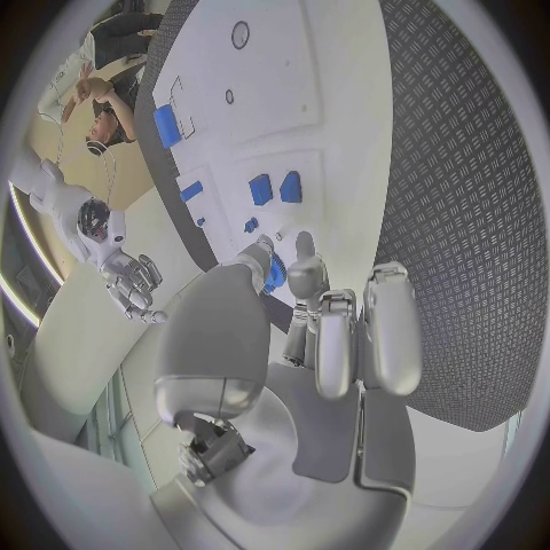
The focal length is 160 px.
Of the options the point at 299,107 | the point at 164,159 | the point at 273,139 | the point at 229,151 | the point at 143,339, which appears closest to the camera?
the point at 299,107

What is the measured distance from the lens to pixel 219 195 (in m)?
0.229

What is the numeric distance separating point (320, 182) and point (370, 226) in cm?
5.2

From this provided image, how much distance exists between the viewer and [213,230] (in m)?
0.306

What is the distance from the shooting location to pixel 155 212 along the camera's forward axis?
1.572 metres

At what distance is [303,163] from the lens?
119 millimetres

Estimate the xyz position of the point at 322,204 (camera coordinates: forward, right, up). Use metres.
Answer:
(0.132, 0.041, 0.053)

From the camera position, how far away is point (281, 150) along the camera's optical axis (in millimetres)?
124

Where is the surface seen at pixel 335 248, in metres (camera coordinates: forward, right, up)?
(0.153, 0.059, 0.024)

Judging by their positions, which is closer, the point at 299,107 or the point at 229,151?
the point at 299,107

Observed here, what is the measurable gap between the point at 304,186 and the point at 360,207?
51 millimetres

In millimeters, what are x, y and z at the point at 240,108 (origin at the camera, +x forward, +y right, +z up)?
(117, -37, 133)

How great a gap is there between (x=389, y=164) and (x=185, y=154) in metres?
0.324

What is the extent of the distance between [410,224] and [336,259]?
8.0 centimetres

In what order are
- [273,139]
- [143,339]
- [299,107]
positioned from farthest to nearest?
[143,339] > [273,139] > [299,107]

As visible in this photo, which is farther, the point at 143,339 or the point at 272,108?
the point at 143,339

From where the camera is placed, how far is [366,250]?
5.12 inches

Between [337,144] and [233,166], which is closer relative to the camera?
[337,144]

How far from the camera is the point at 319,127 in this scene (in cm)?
9.5

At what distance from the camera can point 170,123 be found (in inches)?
7.08

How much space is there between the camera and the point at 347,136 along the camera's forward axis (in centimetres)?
8.8

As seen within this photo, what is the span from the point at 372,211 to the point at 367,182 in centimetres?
2.0

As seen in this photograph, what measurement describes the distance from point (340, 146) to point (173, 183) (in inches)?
17.66
